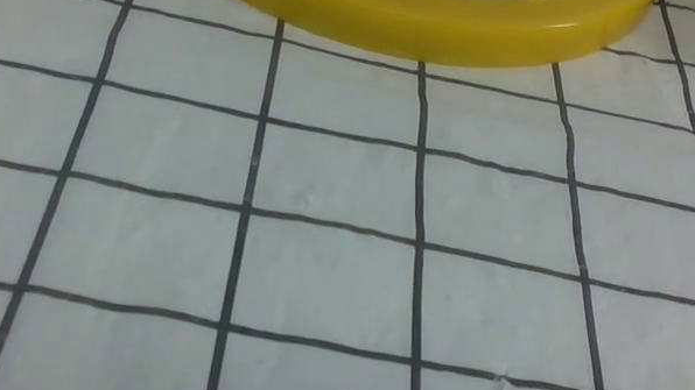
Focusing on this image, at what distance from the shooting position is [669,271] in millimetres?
303

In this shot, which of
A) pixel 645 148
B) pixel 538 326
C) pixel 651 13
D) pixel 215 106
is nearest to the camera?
pixel 538 326

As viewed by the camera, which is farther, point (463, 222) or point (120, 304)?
point (463, 222)

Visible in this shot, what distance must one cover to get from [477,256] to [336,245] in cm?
4.0

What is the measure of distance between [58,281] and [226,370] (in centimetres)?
4.6

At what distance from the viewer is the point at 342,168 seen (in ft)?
0.986

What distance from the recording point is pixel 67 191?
269 mm

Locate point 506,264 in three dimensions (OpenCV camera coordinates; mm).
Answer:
(44, 19, 289)

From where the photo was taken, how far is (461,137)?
12.71 inches

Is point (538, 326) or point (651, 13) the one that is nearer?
point (538, 326)

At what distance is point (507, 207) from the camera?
306 millimetres

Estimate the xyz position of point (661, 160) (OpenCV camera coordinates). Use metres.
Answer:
(0.101, -0.011, 0.340)

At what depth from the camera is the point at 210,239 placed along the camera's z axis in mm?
269

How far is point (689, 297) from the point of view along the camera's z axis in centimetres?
29.8

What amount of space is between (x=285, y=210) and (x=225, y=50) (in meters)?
0.068

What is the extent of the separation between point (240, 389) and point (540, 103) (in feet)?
0.515

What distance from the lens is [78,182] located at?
272mm

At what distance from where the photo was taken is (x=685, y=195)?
0.331 meters

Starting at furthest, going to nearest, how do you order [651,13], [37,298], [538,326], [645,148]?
[651,13] > [645,148] > [538,326] > [37,298]

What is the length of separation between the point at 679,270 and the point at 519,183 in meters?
0.052

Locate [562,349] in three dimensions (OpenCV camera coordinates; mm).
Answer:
(56, 40, 272)

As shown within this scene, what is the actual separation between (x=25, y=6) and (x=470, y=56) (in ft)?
0.462

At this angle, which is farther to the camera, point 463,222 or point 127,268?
point 463,222
